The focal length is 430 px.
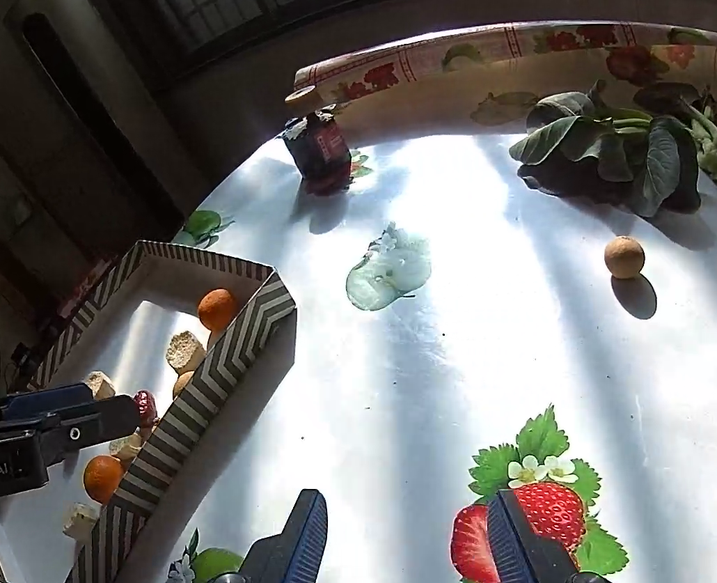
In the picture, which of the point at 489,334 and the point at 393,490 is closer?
the point at 393,490

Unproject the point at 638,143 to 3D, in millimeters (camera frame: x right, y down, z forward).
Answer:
(209, -129, 271)

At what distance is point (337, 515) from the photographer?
0.181 metres

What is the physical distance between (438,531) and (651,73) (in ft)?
1.676

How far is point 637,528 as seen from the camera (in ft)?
0.410

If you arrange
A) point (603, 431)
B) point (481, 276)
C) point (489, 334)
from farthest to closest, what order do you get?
1. point (481, 276)
2. point (489, 334)
3. point (603, 431)

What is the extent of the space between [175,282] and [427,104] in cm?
34.1

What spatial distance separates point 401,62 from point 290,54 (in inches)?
46.03

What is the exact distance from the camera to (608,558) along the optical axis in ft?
0.401

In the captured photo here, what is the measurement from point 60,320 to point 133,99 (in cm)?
98.5

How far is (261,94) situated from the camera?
1588 mm

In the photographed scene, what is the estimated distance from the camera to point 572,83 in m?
0.411

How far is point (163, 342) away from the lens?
0.333 m

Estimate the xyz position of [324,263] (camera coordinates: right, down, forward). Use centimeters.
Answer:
(-2.6, -2.1, 32.4)

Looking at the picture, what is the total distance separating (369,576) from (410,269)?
18.9cm

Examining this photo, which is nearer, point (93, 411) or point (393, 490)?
point (93, 411)

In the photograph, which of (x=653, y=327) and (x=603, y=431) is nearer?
(x=603, y=431)

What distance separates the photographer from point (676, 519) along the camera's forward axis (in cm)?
11.9

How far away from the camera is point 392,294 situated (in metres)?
0.272

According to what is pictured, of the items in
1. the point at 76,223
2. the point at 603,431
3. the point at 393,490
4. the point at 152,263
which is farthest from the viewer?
the point at 76,223

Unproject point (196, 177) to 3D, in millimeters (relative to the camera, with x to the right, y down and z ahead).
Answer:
(-776, -582, 1936)

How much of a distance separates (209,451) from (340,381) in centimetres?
9.4

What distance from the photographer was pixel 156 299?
0.380 m
